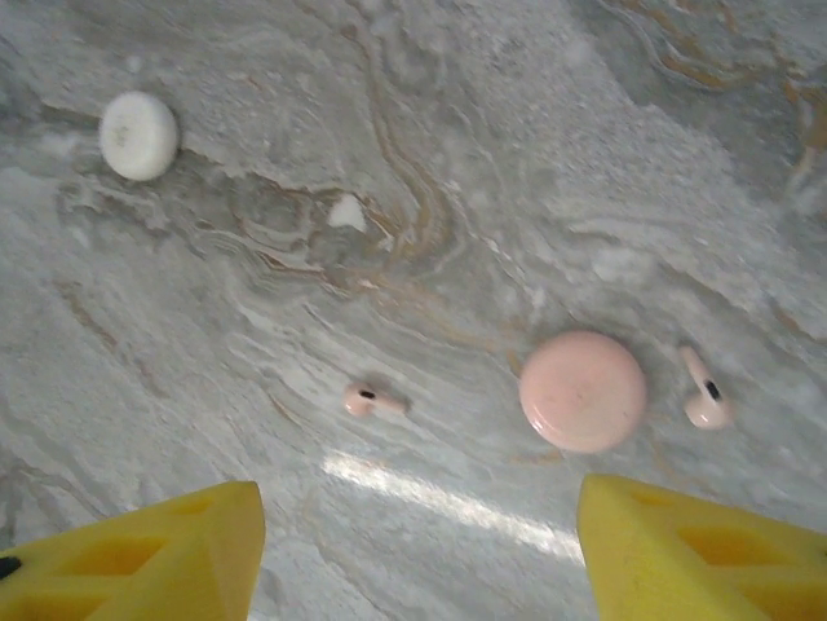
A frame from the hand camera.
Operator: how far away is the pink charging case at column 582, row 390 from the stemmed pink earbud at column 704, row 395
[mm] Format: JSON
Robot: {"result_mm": 46}
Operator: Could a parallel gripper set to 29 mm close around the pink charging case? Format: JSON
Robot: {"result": false}
